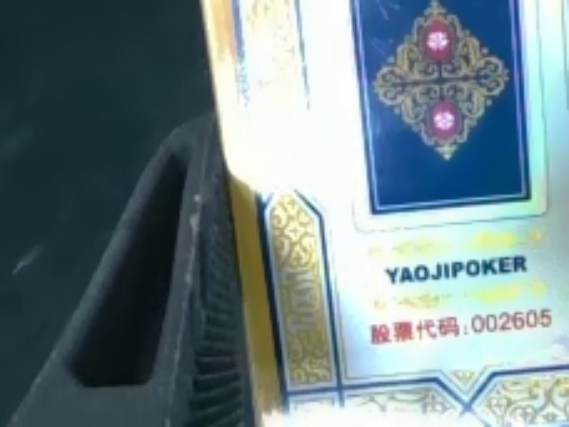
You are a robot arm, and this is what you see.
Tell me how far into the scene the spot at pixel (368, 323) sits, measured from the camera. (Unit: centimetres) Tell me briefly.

Looks like 10.3 cm.

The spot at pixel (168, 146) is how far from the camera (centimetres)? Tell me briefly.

10.3 cm from the camera.

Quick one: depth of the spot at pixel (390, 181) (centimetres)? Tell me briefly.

Close to 9.7 cm.

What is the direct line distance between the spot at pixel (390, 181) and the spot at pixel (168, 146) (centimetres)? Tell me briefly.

Looks like 2.8 cm.

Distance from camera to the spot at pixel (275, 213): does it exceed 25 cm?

no

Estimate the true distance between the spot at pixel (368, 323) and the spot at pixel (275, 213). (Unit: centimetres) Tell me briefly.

Around 1.8 cm, point to point.

